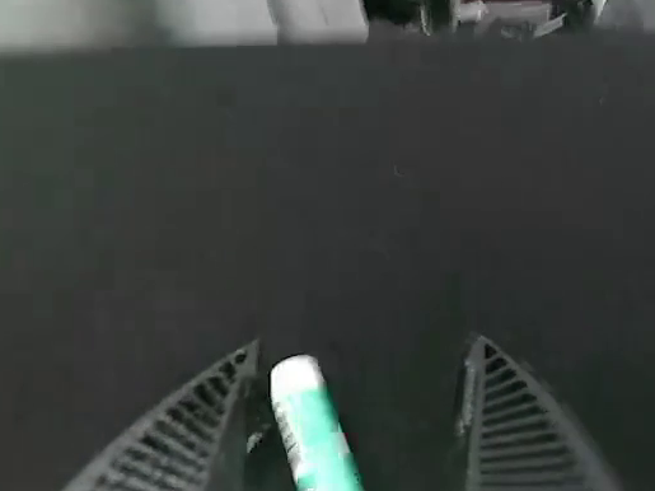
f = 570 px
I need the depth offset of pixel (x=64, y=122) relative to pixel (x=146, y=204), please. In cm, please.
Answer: 4.7 cm
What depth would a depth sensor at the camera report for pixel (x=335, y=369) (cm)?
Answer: 24.1 cm
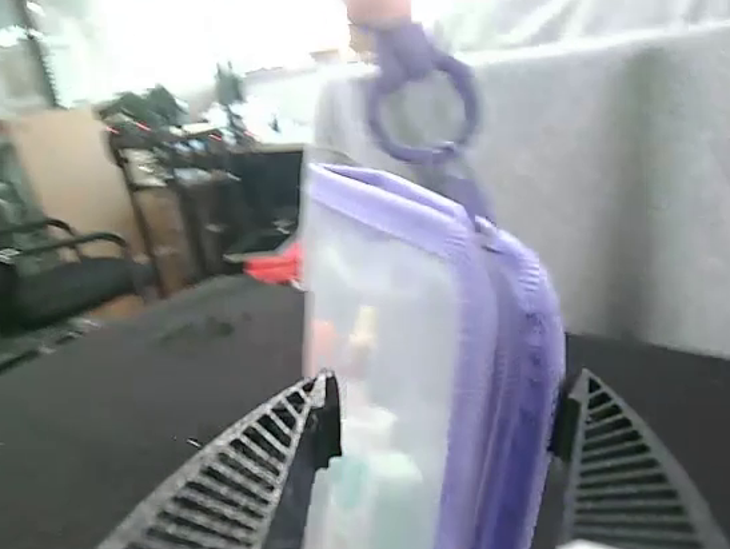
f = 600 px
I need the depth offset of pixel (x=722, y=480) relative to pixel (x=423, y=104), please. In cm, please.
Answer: -37.1 cm
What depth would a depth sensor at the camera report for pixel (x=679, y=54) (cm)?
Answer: 52.2 cm
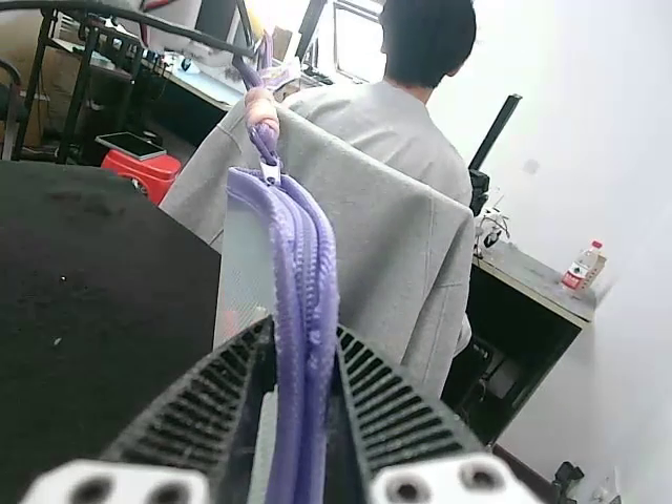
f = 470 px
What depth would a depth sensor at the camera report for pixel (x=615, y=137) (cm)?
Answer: 189.9 cm
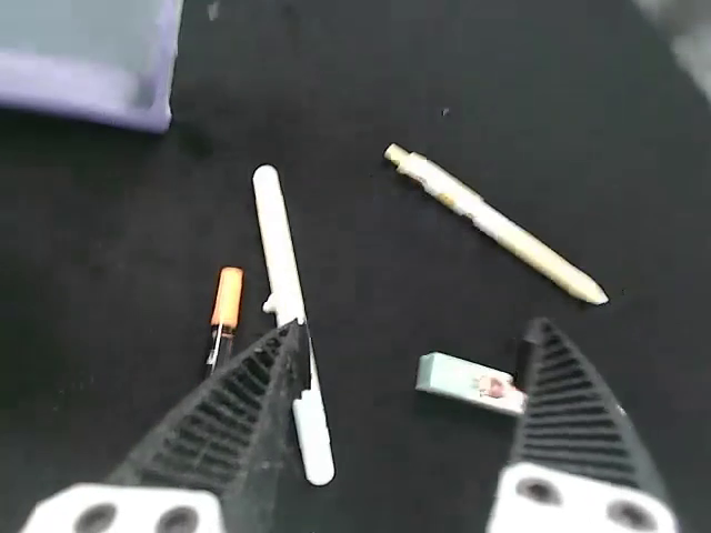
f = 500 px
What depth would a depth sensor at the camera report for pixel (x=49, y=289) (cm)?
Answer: 19.8 cm
